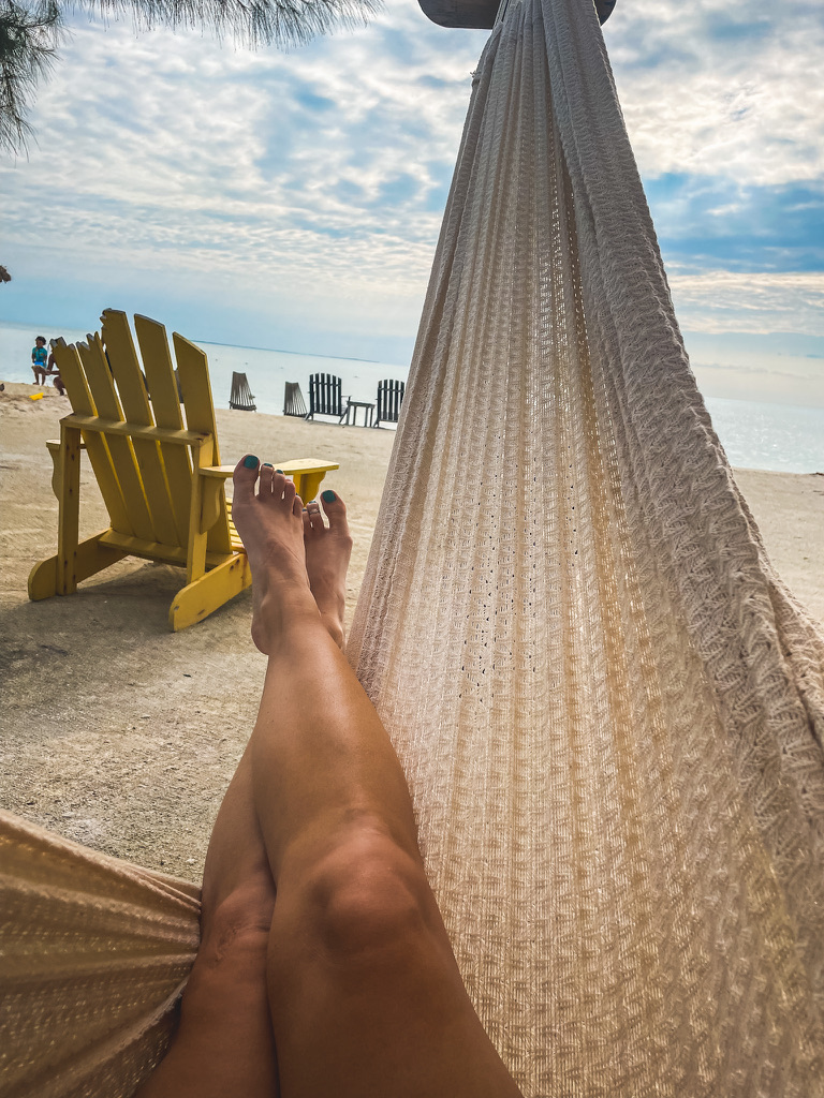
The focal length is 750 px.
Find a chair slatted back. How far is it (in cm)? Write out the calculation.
Position in the image: (126, 400)
Endpoints: (112, 310), (176, 545)
Size in pixels = √((176 − 112)² + (545 − 310)²) = 244 px
Actual size ≈ 70.0 cm
Depth = focal length × actual size / size in pixels = 750 × 70.0 / 244 = 215.2 cm
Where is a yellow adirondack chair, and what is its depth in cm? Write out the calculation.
Position in the image: (147, 469)
Endpoints: (107, 309), (187, 625)
Size in pixels = √((187 − 107)² + (625 − 309)²) = 326 px
Actual size ≈ 94.0 cm
Depth = focal length × actual size / size in pixels = 750 × 94.0 / 326 = 216.3 cm
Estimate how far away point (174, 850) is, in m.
1.217
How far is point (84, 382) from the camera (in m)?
2.197
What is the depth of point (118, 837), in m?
1.233
